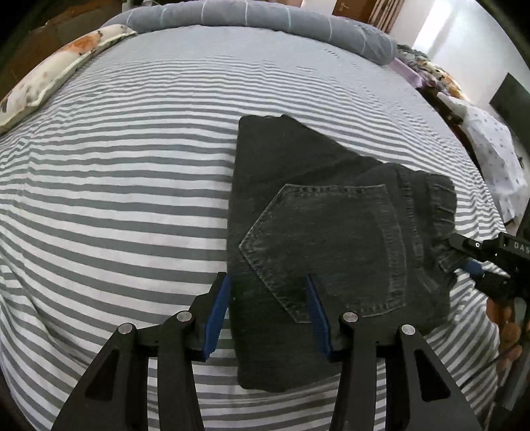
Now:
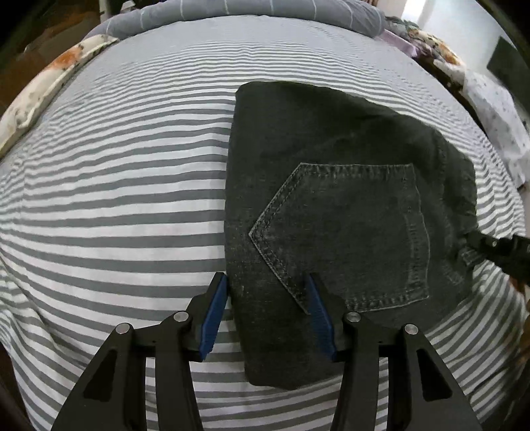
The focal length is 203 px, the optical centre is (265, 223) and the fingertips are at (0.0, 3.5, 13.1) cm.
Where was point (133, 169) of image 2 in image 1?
[146, 176]
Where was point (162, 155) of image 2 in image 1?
[174, 168]
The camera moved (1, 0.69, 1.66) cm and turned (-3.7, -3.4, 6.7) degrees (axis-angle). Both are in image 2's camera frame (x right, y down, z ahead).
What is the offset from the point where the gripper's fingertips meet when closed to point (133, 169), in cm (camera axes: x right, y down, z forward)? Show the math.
In image 1: (146, 176)
Lens distortion: too large to triangulate
Depth ≈ 14.5 cm
Right of the camera ≈ -11.4 cm
Down from the camera ≈ -4.7 cm
From the fingertips = (right, down, depth) − fingertips = (-11.4, -4.7, 14.5) − (0.0, 3.5, 13.1) = (-11.4, -8.2, 1.4) cm
Between the fingers? no
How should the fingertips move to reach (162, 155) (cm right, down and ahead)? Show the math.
In image 1: (174, 168)
Lens distortion: too large to triangulate
Depth ≈ 15.3 cm
Right of the camera ≈ -9.0 cm
Down from the camera ≈ -5.9 cm
From the fingertips = (right, down, depth) − fingertips = (-9.0, -5.9, 15.3) − (0.0, 3.5, 13.1) = (-9.0, -9.4, 2.2) cm
Between the fingers? no
